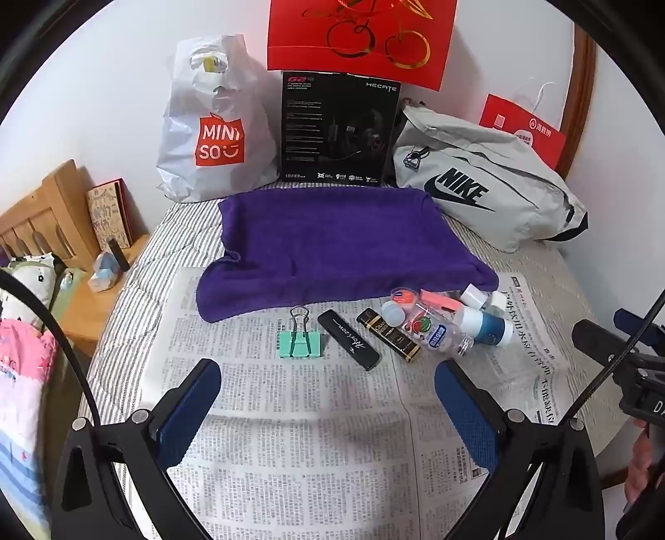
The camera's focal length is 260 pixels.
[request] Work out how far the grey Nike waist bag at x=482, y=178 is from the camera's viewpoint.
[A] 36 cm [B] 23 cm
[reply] A
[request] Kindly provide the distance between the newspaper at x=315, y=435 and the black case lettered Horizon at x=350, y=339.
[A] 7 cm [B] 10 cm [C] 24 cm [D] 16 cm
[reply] B
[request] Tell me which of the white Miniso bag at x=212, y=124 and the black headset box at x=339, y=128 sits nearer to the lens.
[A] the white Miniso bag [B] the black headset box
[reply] A
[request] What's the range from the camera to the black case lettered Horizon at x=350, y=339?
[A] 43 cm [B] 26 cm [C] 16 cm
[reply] B
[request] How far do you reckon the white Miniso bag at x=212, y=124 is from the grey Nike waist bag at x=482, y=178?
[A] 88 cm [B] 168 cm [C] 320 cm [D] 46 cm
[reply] D
